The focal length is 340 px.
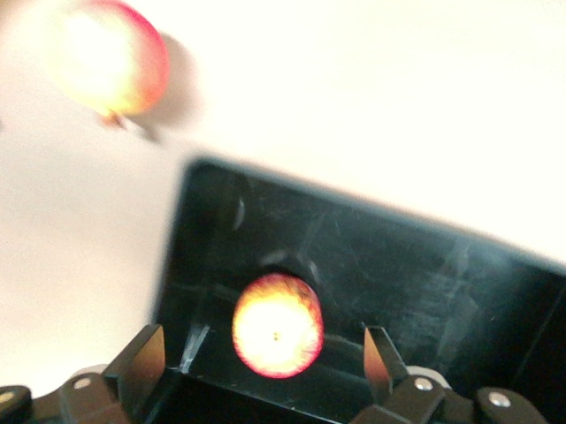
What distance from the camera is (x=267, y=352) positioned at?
0.255 metres

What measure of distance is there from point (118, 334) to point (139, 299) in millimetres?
48

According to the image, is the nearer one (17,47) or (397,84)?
(397,84)

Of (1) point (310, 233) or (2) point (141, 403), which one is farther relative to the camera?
(1) point (310, 233)

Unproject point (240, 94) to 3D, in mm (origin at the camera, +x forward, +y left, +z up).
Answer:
(283, 37, 100)

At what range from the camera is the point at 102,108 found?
0.241 metres

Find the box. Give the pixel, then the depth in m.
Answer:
(424, 283), 0.301 m

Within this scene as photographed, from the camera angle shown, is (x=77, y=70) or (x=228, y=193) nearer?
(x=77, y=70)

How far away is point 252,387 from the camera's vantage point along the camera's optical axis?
0.341 meters

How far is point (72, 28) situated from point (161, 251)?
0.185 metres

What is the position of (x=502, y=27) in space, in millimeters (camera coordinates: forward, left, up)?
(256, -163, 142)

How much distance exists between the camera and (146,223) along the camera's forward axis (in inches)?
12.40

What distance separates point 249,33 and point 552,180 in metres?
0.271

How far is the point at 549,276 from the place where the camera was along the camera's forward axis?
0.955ft

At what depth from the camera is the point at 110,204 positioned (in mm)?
314

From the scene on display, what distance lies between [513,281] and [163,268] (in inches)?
11.30

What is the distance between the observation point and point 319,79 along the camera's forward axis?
0.275 m

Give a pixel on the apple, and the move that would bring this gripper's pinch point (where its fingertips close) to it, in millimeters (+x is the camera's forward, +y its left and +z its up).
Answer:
(276, 326), offset (87, -3, -19)

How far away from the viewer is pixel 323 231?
0.300 m
